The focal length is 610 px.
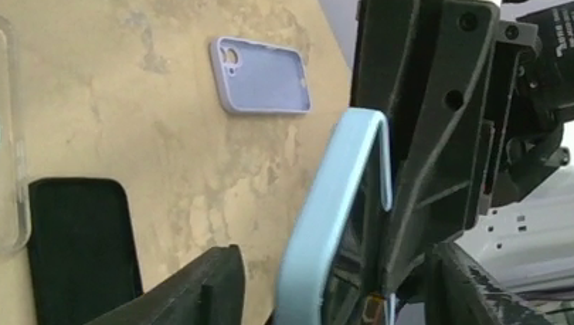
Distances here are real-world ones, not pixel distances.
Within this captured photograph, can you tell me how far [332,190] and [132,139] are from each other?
1.174 feet

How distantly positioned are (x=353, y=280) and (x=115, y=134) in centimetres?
31.6

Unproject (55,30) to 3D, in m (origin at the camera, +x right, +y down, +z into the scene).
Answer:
(-0.162, -0.094, 0.455)

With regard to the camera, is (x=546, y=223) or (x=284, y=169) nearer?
(x=546, y=223)

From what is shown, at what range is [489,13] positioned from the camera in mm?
237

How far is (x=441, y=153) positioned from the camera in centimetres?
24.7

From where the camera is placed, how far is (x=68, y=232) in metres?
0.419

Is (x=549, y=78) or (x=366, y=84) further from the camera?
(x=549, y=78)

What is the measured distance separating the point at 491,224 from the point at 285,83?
27.5cm

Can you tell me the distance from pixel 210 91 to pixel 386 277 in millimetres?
402

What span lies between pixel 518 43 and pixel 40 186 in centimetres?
30.7

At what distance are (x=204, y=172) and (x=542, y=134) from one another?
299 mm

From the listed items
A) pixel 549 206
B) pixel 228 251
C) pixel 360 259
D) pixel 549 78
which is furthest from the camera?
pixel 549 206

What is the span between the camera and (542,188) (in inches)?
15.47

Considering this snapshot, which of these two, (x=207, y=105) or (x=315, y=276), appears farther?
(x=207, y=105)

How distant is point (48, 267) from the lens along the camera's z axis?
40.0 centimetres

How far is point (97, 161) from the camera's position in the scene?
0.456 metres

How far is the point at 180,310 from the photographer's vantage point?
0.333 ft

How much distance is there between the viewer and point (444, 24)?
242mm

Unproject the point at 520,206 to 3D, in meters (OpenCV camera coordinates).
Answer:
(0.219, 0.041, 0.547)

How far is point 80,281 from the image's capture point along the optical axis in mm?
416

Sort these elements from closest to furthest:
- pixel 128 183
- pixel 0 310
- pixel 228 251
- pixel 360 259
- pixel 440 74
pixel 228 251, pixel 360 259, pixel 440 74, pixel 0 310, pixel 128 183

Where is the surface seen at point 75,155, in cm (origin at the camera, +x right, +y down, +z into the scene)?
(-14.4, -0.5, 44.2)
